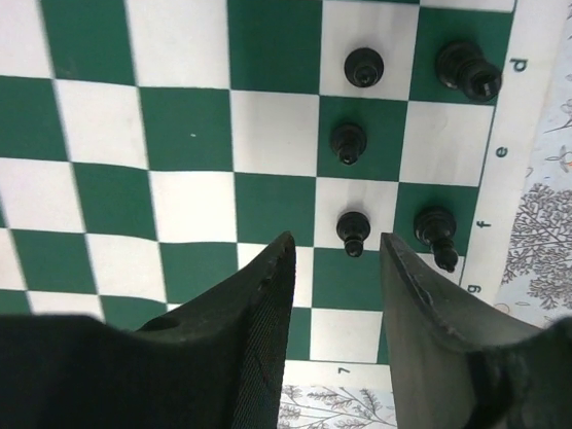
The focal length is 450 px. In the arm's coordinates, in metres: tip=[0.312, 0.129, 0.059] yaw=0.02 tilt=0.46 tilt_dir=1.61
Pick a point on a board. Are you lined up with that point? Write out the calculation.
Board: pixel (132, 58)
Going straight down, the gripper lands at: (340, 178)
Error right in the image ≈ -0.083 m
Error up in the image ≈ 0.053 m
Image right, in the arm's axes = (cos(yaw), sin(yaw)) = (cos(0.02), sin(0.02)) = (1.000, 0.020)
Image up, in the arm's axes = (-sin(yaw), cos(yaw)) = (-0.020, 1.000)
Move = error right · image right + error up · image up = -0.083 · (1.000, 0.020) + 0.053 · (-0.020, 1.000) = (-0.084, 0.051) m
Target = tip + move = (0.312, 0.129) + (-0.084, 0.051) = (0.228, 0.180) m
Length of the move = √((-0.084)² + 0.051²) = 0.098 m
Lined up (within 0.02 m)? 0.098 ≥ 0.02, so no
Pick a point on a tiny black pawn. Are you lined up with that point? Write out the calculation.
Tiny black pawn: pixel (364, 66)
Going straight down, the gripper lands at: (340, 178)
Error right in the image ≈ 0.010 m
Error up in the image ≈ 0.051 m
Image right, in the arm's axes = (cos(yaw), sin(yaw)) = (cos(0.02), sin(0.02)) = (1.000, 0.020)
Image up, in the arm's axes = (-sin(yaw), cos(yaw)) = (-0.020, 1.000)
Move = error right · image right + error up · image up = 0.010 · (1.000, 0.020) + 0.051 · (-0.020, 1.000) = (0.009, 0.051) m
Target = tip + move = (0.312, 0.129) + (0.009, 0.051) = (0.321, 0.180) m
Length of the move = √(0.009² + 0.051²) = 0.052 m
Lined up (within 0.02 m)? 0.052 ≥ 0.02, so no
